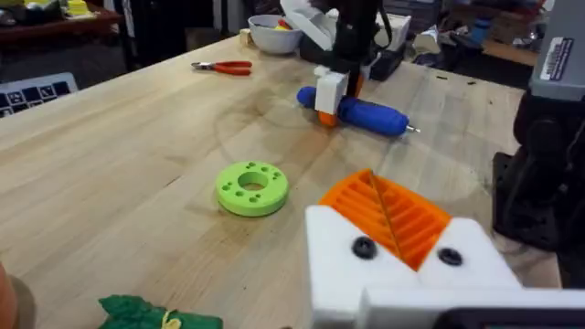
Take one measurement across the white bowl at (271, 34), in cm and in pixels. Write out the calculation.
Real size ≈ 12.5 cm
Opposite edges: (250, 34), (300, 34)
Apparent size = 300 - 250 = 50 px
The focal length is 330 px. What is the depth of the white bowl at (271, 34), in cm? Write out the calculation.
Depth = focal length × real size / apparent size = 330 × 12.5 / 50 = 82.5 cm
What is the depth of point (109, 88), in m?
0.63
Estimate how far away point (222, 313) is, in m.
0.29
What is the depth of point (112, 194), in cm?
40.2
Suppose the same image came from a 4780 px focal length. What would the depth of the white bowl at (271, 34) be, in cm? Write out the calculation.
Depth = focal length × real size / apparent size = 4780 × 12.5 / 50 = 1195.0 cm
